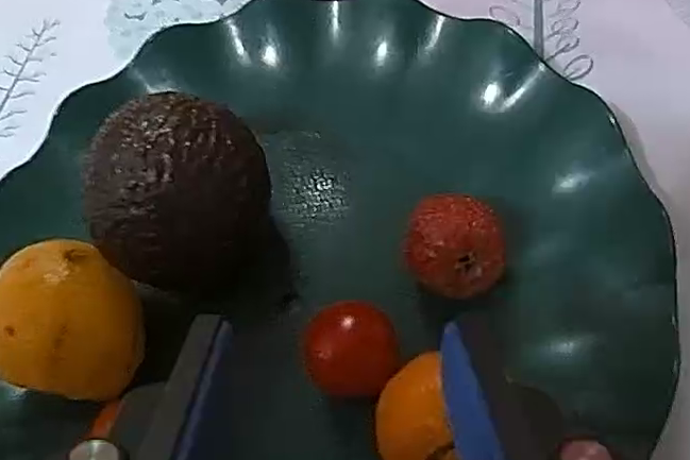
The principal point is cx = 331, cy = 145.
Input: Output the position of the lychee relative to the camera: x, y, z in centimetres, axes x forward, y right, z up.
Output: (18.2, 3.4, -2.4)
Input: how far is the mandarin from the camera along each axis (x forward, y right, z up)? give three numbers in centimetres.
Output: (15.2, 1.8, -6.9)
